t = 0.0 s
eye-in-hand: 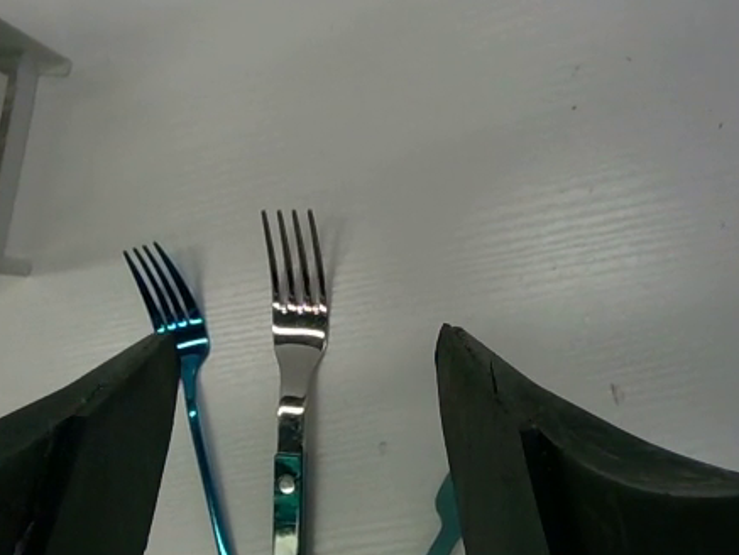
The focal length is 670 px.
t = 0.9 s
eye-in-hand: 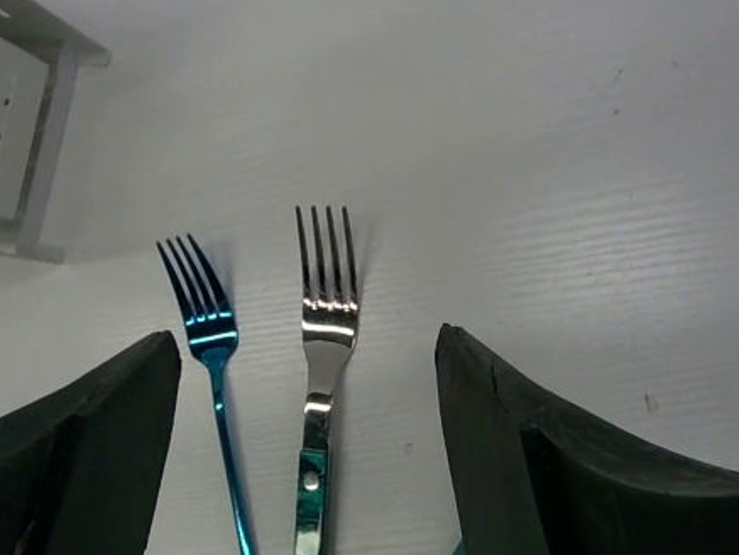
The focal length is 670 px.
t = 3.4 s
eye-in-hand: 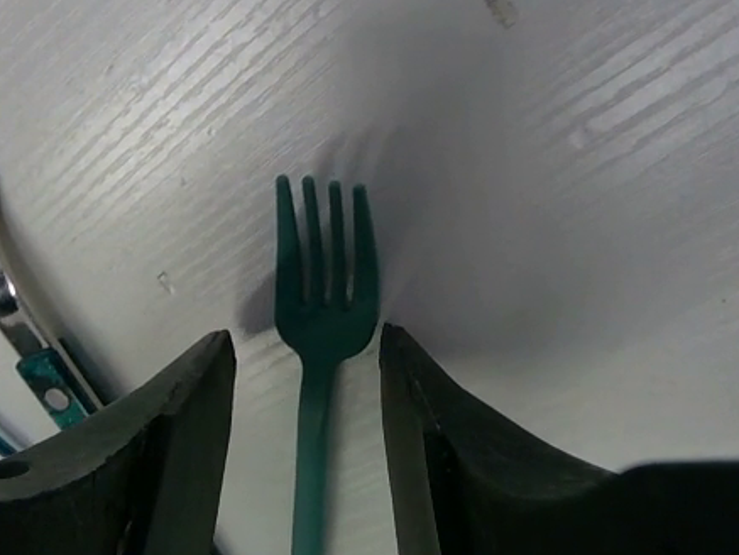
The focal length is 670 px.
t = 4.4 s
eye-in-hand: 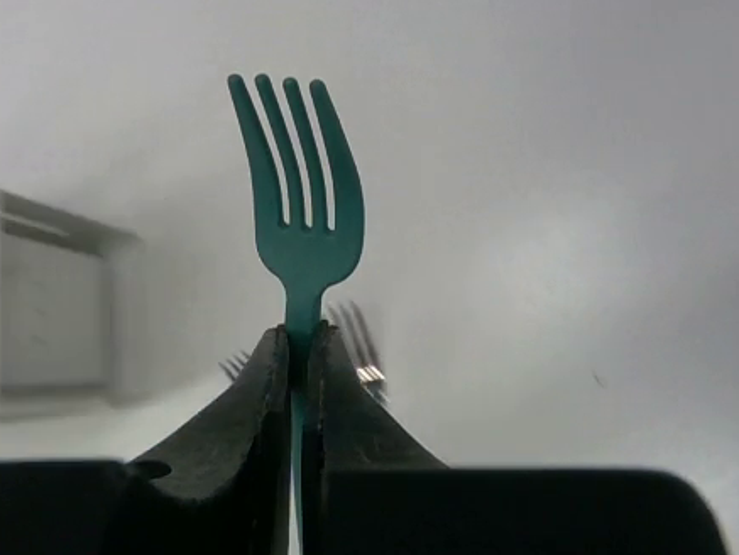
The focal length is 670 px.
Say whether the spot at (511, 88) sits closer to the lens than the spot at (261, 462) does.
No.
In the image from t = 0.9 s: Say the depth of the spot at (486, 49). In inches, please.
10.8 inches.
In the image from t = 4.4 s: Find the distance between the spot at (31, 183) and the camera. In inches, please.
17.4 inches.
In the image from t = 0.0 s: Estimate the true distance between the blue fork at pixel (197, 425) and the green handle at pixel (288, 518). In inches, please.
2.2 inches.
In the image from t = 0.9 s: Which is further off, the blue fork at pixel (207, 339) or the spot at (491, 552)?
The blue fork at pixel (207, 339).
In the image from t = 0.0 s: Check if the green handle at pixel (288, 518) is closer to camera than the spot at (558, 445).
No.
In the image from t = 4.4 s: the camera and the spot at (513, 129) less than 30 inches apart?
Yes.
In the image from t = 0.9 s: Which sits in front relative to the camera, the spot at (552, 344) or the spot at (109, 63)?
The spot at (552, 344).
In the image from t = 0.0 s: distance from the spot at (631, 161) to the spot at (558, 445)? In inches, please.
8.0 inches.
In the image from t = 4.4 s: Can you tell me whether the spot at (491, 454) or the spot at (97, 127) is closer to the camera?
The spot at (491, 454).
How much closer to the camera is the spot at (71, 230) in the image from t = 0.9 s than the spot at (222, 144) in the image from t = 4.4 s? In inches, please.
3.9 inches.
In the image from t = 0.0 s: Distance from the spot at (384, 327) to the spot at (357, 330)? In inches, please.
0.4 inches.
